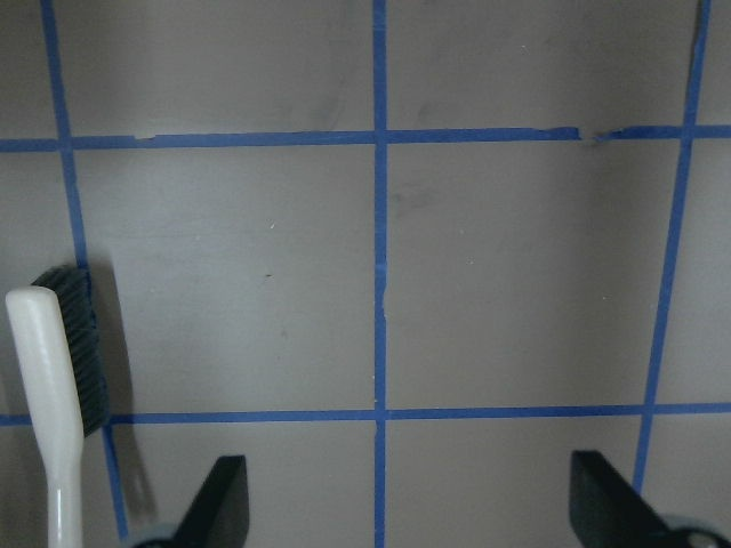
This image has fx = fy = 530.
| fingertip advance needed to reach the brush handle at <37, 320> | 225 mm |
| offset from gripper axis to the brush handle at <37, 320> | Left 256 mm; up 1 mm |
